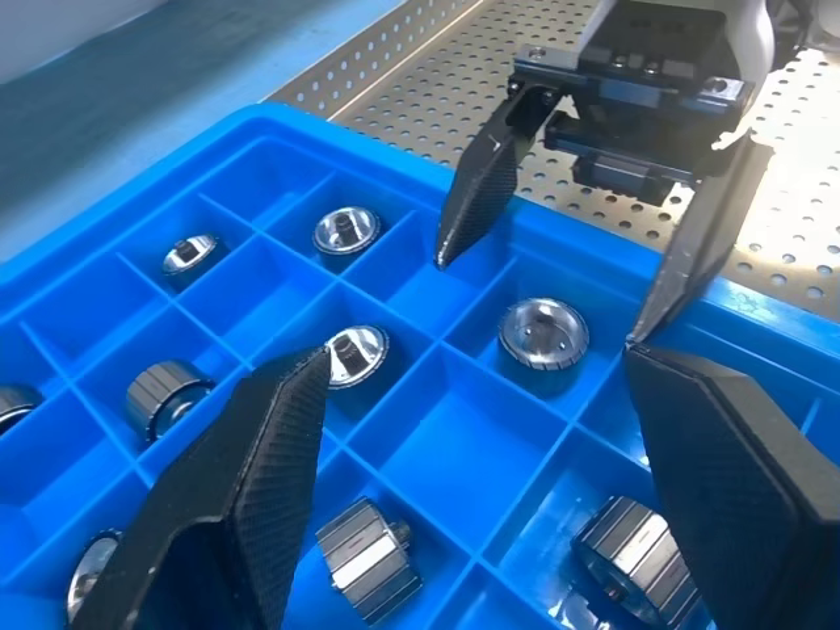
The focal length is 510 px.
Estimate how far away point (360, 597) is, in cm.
15.1
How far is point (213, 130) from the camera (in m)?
0.282
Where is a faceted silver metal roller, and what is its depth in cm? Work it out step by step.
Location: (544, 334)
Endpoints: (499, 334), (587, 334)
Size in the image = 587 - 499 = 88 px
Physical size ~ 3.4 cm
Distance = focal length * physical size / size in the image = 510 * 3.4 / 88 = 19.7 cm
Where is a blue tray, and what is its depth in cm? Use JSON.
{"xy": [494, 465], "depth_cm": 19.3}
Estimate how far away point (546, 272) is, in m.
0.210
